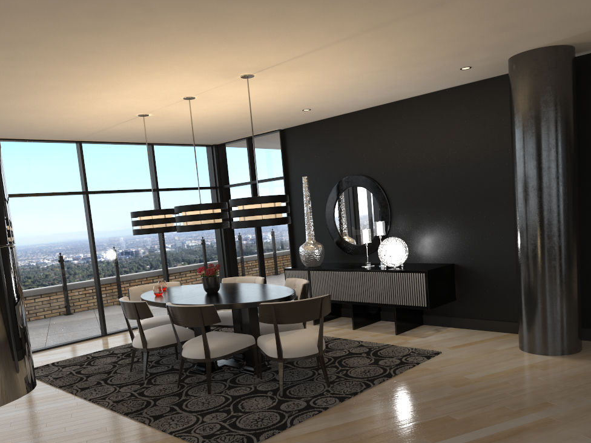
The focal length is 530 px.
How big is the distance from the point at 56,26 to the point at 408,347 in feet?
13.7

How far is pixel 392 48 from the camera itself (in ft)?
14.5

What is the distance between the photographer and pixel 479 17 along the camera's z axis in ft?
12.7

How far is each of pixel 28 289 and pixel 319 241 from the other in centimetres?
392

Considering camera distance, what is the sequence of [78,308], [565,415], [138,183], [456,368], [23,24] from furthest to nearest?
[138,183] > [78,308] > [456,368] > [565,415] > [23,24]

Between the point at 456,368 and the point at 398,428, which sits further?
the point at 456,368

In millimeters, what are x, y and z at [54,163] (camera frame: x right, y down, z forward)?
(-3209, -769, 7227)

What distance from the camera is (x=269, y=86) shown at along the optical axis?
5328mm

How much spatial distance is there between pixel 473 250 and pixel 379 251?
1045mm

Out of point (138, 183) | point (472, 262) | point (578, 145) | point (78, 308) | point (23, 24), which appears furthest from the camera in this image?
point (138, 183)

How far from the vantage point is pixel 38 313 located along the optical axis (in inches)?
273

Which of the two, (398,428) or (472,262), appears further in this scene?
(472,262)

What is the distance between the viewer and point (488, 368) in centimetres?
462

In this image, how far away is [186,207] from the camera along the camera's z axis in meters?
5.25

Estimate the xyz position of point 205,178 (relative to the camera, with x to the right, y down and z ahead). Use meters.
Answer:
(-1.48, -0.69, 8.92)

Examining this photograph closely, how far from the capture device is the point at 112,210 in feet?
25.4

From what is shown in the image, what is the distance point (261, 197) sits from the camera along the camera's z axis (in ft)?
15.1

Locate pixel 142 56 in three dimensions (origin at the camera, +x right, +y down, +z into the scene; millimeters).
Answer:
(-1115, -1195, 4045)

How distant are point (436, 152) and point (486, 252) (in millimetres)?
1289

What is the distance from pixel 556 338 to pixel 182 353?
3.41 m

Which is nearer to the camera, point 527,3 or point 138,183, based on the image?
point 527,3

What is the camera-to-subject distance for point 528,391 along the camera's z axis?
13.0ft

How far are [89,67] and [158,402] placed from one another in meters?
2.73
